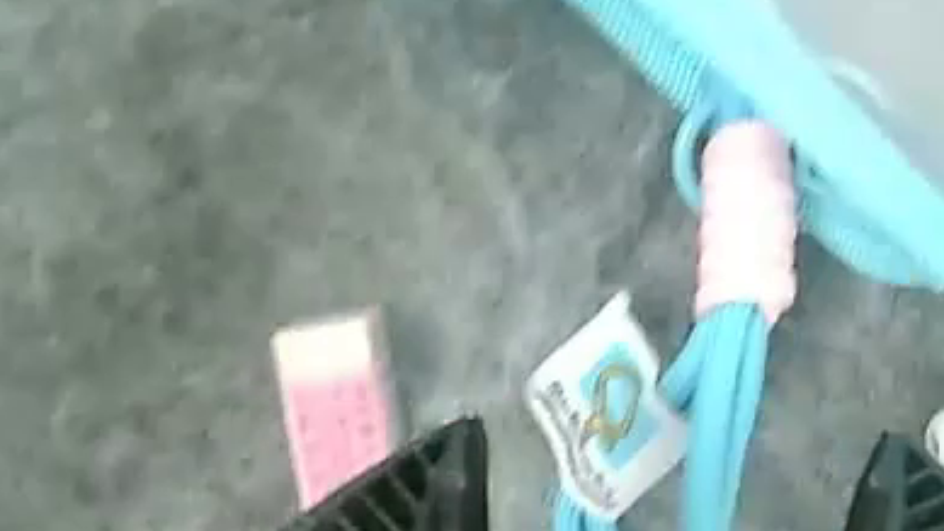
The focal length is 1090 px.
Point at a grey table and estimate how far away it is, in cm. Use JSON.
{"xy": [54, 20], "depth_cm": 18.1}
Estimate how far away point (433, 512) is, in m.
0.118
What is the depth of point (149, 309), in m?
0.187
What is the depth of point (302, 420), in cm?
17.6
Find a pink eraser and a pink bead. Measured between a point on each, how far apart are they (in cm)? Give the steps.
Pink eraser: pixel (338, 406), depth ~ 17.7 cm
Pink bead: pixel (748, 209), depth ~ 17.5 cm
Difference across the image ~ 7.3 cm
Depth difference = 17.7 - 17.5 = 0.2 cm
Distance = sqrt(difference across the image**2 + depth difference**2) = sqrt(7.3**2 + 0.2**2) = 7.3 cm
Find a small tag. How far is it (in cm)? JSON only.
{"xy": [607, 410], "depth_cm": 19.3}
